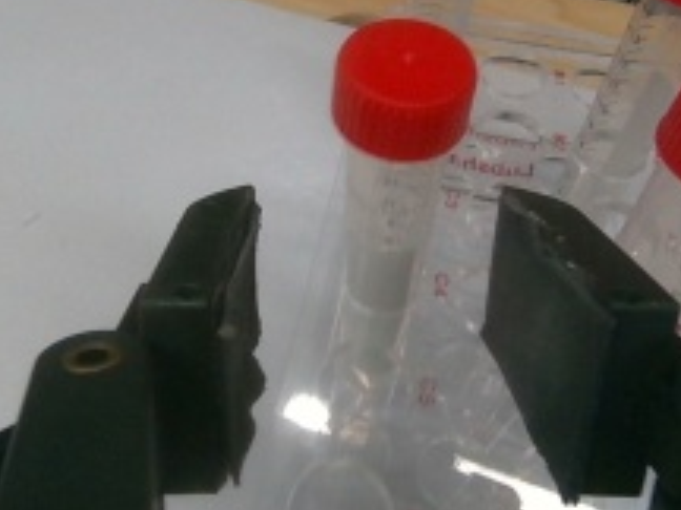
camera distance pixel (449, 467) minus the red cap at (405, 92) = 7.8cm
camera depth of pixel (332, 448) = 19.0cm
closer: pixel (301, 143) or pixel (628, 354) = Pixel (628, 354)
